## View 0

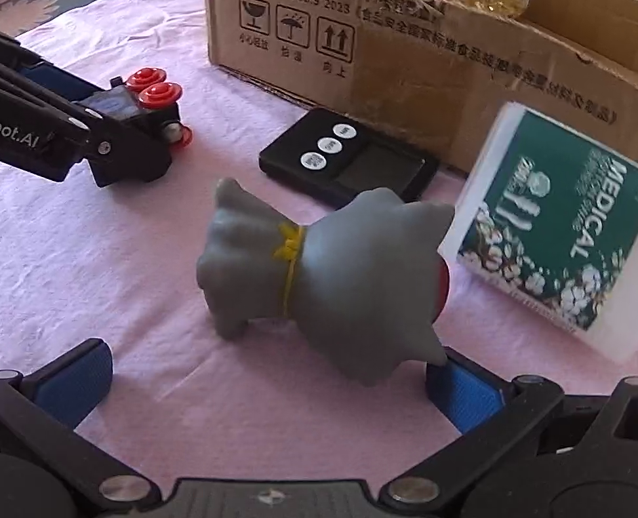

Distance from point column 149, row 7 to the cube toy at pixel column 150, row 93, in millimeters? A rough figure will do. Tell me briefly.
Close to 196 mm.
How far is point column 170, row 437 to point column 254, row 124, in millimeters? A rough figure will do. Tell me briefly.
It's about 159 mm.
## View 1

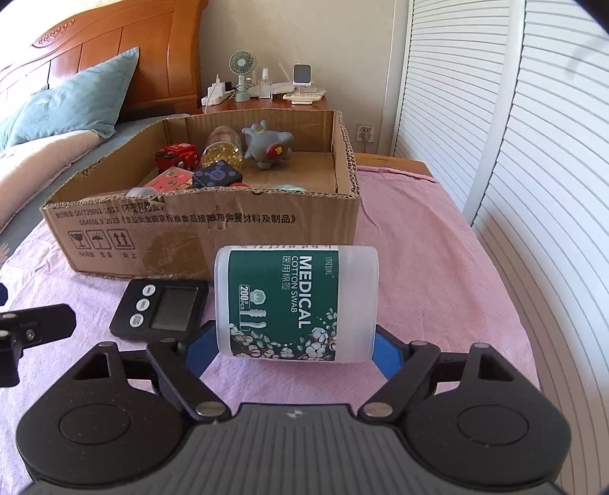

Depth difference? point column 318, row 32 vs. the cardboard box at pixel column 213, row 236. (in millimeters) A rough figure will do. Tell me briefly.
That's about 731 mm.
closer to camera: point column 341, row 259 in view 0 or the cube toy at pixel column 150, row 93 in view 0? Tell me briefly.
Point column 341, row 259 in view 0 sits closer.
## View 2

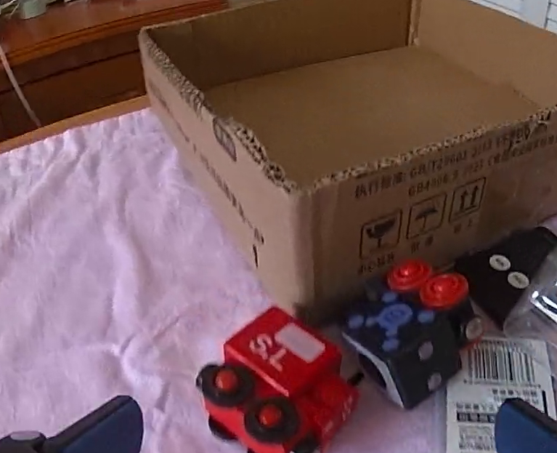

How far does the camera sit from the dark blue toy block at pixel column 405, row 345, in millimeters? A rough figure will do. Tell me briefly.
Around 184 mm.
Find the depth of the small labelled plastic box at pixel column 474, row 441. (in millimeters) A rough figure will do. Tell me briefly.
178 mm.
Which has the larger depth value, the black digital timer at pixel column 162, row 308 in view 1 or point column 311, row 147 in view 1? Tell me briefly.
Point column 311, row 147 in view 1 is further.
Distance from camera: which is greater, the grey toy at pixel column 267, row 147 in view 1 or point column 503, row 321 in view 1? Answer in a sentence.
My answer is the grey toy at pixel column 267, row 147 in view 1.
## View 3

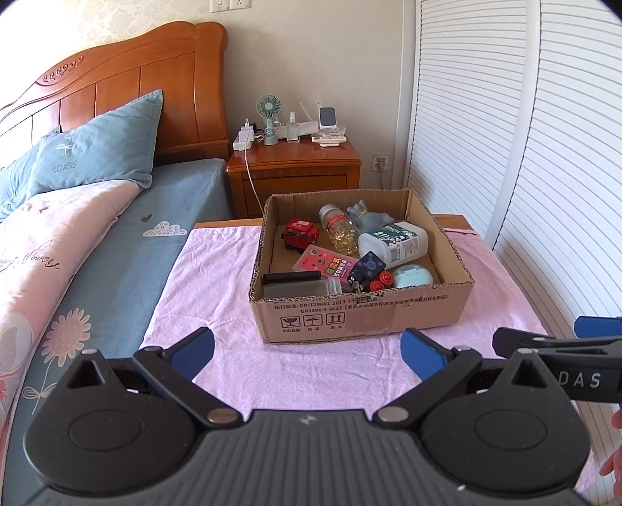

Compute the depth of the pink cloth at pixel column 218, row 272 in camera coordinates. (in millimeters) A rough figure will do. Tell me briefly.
Around 443 mm.
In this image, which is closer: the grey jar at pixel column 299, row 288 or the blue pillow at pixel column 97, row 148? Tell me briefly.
The grey jar is closer.
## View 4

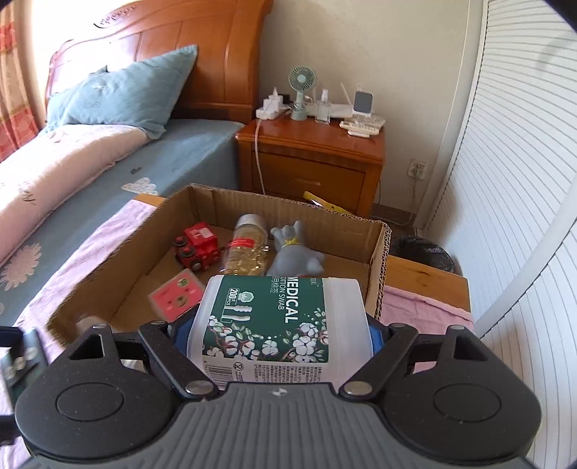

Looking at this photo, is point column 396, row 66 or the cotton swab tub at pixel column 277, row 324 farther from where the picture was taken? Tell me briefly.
Point column 396, row 66 is the more distant one.
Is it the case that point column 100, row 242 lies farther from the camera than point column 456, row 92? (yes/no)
no
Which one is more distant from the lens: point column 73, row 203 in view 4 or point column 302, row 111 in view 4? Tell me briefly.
Point column 302, row 111 in view 4, it's more distant.
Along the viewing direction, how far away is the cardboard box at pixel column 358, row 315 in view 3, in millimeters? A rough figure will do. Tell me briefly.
309 mm from the camera.
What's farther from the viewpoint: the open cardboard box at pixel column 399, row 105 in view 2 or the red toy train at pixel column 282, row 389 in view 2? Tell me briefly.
The open cardboard box is more distant.
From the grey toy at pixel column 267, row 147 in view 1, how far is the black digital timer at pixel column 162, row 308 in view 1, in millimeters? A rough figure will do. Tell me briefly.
Looks like 206 mm.
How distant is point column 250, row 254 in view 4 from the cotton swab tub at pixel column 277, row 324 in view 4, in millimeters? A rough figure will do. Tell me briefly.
It's about 168 mm.
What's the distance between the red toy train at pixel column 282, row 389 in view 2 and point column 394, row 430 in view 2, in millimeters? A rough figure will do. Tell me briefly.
I get 51 mm.
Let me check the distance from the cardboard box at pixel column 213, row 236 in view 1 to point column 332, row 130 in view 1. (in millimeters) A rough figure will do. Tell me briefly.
Straight line: 261 mm.
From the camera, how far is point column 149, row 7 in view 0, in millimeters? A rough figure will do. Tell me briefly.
The depth is 329 mm.
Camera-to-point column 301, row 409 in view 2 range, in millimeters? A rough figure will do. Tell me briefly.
178 mm from the camera.
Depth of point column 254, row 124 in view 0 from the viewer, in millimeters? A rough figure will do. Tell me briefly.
Roughly 237 mm.
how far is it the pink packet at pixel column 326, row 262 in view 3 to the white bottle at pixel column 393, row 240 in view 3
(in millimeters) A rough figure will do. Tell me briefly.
About 97 mm apart.
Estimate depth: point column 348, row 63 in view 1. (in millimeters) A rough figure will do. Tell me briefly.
Roughly 996 mm from the viewpoint.
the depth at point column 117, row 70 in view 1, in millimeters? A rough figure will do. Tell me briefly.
Depth: 748 mm.
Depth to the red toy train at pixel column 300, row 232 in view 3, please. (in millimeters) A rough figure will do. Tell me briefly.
The depth is 446 mm.
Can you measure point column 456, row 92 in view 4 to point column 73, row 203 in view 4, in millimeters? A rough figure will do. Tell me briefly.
About 1384 mm, straight-line.
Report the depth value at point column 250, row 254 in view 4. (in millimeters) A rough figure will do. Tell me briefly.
Roughly 269 mm.
